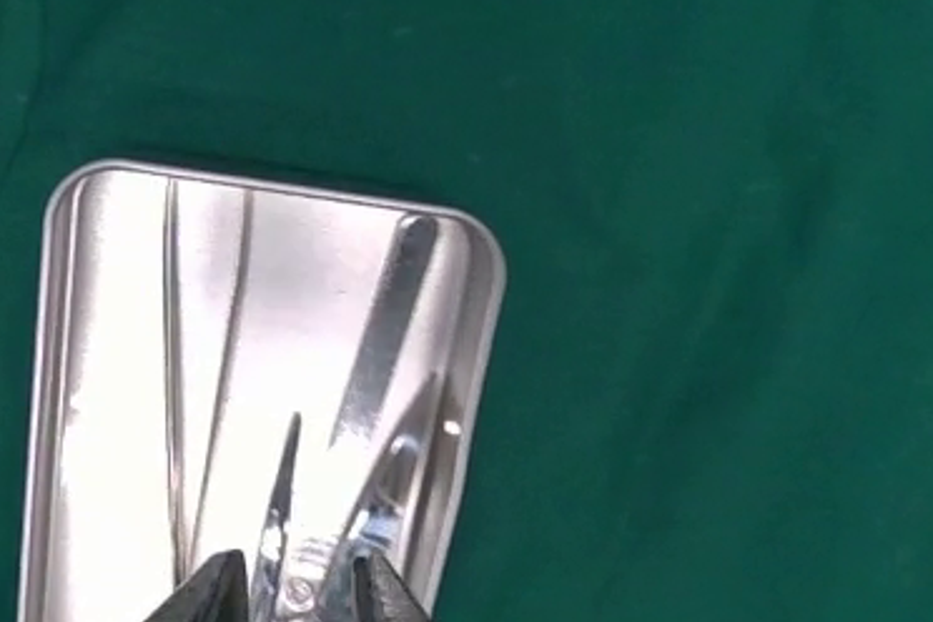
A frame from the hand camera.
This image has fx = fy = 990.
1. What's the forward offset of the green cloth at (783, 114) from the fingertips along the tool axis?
11.3 centimetres
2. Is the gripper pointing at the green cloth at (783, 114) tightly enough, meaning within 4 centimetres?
No
